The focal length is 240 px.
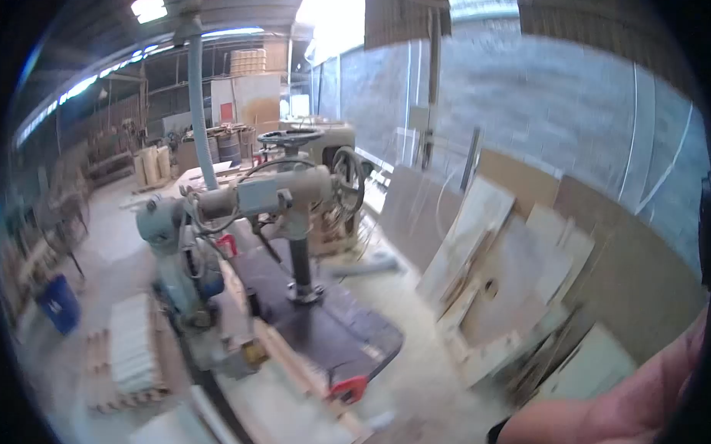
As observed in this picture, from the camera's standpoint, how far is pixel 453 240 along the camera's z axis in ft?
5.24

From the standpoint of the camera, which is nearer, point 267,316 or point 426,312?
point 267,316

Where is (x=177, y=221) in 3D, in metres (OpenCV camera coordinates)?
(-0.425, -0.005, 0.447)

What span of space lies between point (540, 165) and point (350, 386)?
7.864ft

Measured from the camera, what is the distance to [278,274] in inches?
39.28

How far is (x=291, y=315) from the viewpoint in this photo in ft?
2.64

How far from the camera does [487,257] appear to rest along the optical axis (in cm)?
133.7

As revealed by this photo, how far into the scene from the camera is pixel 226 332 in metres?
0.54

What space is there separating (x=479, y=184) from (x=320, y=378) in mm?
1530

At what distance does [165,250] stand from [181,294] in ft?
0.39

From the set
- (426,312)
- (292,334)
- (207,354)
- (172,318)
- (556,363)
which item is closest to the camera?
(207,354)

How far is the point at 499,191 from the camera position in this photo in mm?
1348

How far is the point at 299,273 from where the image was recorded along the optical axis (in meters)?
0.86

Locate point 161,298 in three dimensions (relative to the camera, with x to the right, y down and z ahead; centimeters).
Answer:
(-59.6, 22.6, 51.2)

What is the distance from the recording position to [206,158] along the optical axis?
1.31 m

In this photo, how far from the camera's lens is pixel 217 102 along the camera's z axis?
3.68 m

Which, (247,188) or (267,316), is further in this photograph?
(267,316)

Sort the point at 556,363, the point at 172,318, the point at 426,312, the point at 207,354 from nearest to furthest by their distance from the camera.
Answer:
the point at 207,354 < the point at 172,318 < the point at 556,363 < the point at 426,312

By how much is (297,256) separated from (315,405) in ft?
1.67

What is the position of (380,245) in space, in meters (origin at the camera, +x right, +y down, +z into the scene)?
(0.252, 0.235, 2.375)

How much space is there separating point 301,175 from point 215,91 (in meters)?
4.64

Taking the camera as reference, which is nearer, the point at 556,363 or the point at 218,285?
the point at 218,285

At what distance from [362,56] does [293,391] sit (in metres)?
5.22
